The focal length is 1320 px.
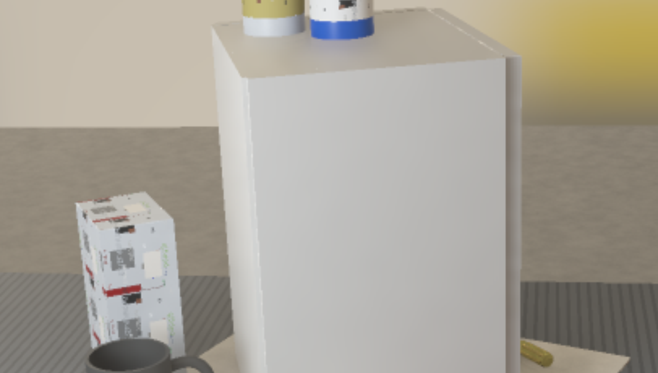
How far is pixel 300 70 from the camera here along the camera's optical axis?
3.152 feet

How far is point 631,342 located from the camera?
1.25 m

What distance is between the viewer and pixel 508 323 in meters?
1.04

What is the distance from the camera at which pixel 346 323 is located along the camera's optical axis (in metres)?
1.01

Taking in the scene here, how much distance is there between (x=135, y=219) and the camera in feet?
3.71

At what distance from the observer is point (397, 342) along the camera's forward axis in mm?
1018

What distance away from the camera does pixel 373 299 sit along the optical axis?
1.00 metres

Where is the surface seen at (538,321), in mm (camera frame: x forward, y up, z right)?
(1309, -135, 210)

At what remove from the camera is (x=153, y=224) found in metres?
1.12

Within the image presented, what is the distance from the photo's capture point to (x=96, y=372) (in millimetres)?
1035
